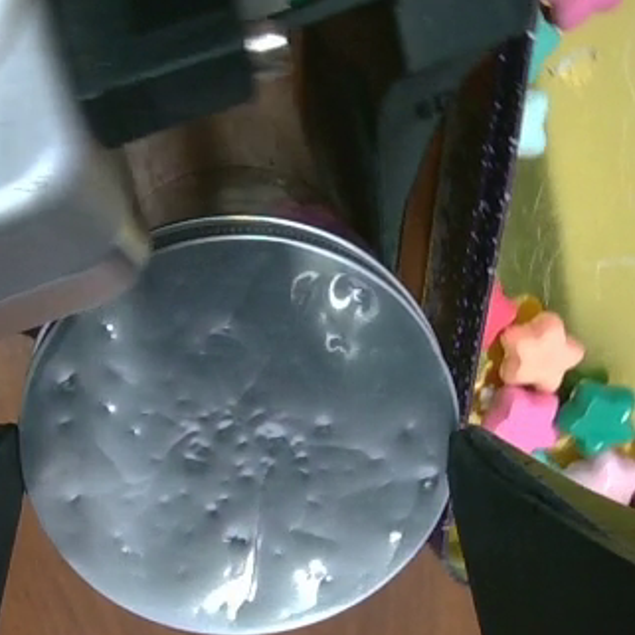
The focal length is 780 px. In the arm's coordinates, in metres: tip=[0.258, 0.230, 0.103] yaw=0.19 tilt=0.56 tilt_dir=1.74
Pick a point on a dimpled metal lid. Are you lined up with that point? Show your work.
Dimpled metal lid: pixel (238, 426)
Spot straight below the gripper: (236, 442)
Error right in the image ~ 0.000 m
Error up in the image ~ 0.004 m
Image right, in the arm's axes = (cos(yaw), sin(yaw)) = (cos(0.19), sin(0.19)) = (0.982, 0.189)
Image up, in the arm's axes = (-sin(yaw), cos(yaw)) = (-0.189, 0.982)
Move = error right * image right + error up * image up = 0.000 * (0.982, 0.189) + 0.004 * (-0.189, 0.982) = (-0.001, 0.004) m
Target = tip + move = (0.258, 0.230) + (-0.001, 0.004) = (0.257, 0.234) m
Distance to move = sqrt((-0.001)**2 + 0.004**2) = 0.004 m
Lined up (within 0.02 m)? 0.004 < 0.02, so yes
